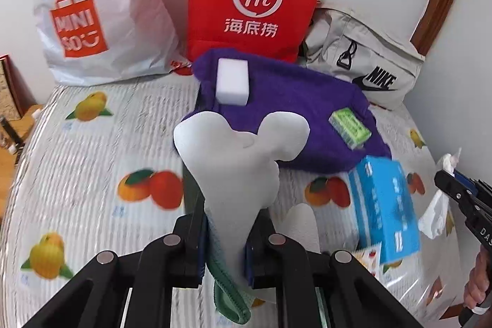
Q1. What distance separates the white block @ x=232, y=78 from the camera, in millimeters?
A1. 335 mm.

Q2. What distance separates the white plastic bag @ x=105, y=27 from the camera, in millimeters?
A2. 232 mm.

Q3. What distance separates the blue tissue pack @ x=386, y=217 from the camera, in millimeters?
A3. 209 mm.

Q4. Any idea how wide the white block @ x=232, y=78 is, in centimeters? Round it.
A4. 5 cm.

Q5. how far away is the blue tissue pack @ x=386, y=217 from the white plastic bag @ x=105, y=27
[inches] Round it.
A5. 18 in.

